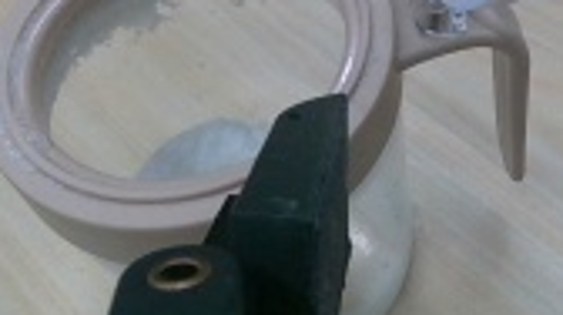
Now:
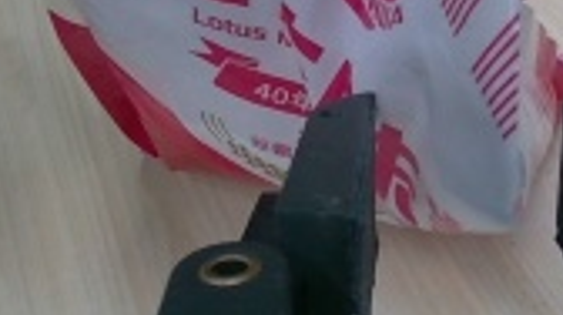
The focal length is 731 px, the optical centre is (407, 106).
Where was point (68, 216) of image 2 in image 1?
out of view
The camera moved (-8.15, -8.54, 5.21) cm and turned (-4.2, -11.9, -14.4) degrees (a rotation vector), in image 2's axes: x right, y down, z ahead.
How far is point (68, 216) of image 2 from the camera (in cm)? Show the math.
Match in image 1: out of view, so can't triangulate
Depth ≈ 22.8 cm
